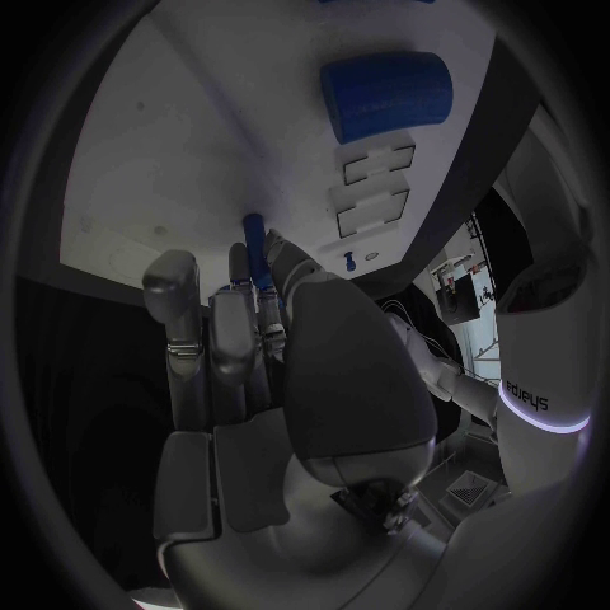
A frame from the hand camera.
<question>What is the true 3D distance from the surface at (336, 220) to the small blue peg near (256, 237)? Tell me briefly.</question>
<answer>Roughly 9.1 cm.</answer>
<question>Need depth of the small blue peg near (256, 237) from the camera. Answer in a sentence.</question>
<answer>The small blue peg near (256, 237) sits about 11.6 cm away.</answer>
<question>How far does the camera sit from the surface at (446, 250)? Answer in a sentence.</question>
<answer>It's 118.6 cm away.</answer>
<question>depth of the surface at (339, 195)
Tell me briefly.</question>
<answer>Maybe 12.5 cm.</answer>
<question>Which one is more in the foreground, the surface at (336, 220) or the surface at (278, 217)? Tell me briefly.</question>
<answer>Closer: the surface at (278, 217)</answer>
<question>Depth ordering question: the surface at (233, 187) in front of the surface at (413, 178) relative to the camera?</question>
<answer>Yes</answer>
<question>If I drew a straight line from the surface at (278, 217) to the surface at (339, 195), how long would it be? Tell me briefly.</question>
<answer>Roughly 5.1 cm.</answer>
